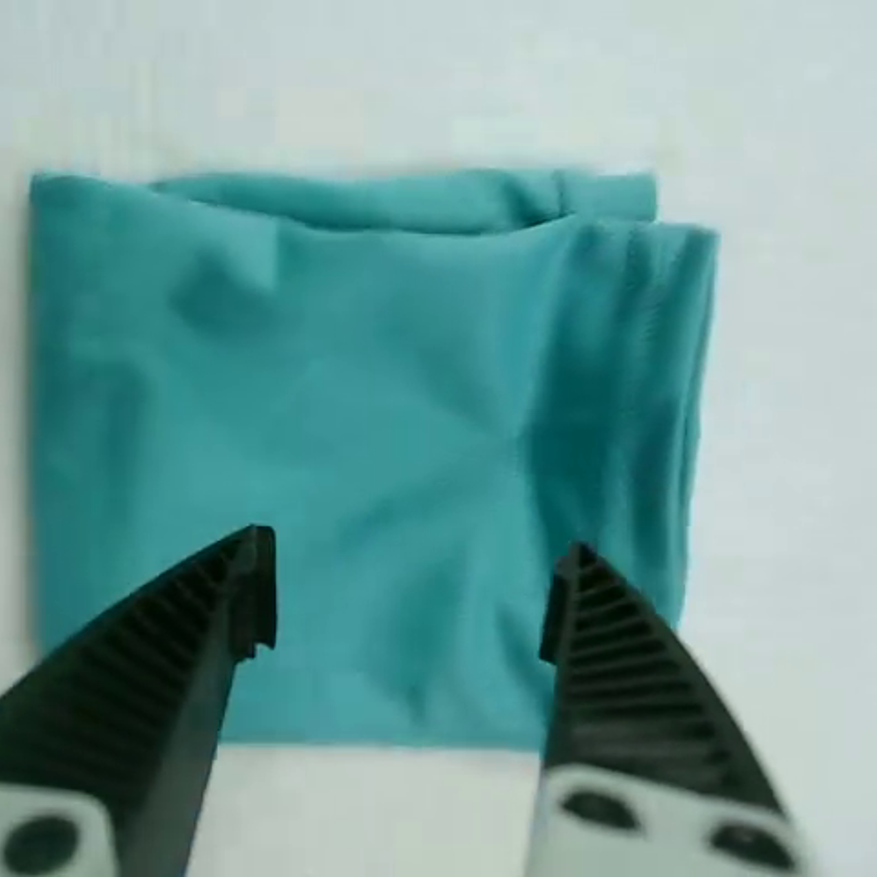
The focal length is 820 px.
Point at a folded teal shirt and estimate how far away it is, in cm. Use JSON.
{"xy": [342, 366], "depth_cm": 20.3}
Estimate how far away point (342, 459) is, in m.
0.205
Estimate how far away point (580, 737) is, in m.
0.086
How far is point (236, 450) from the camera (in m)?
0.199
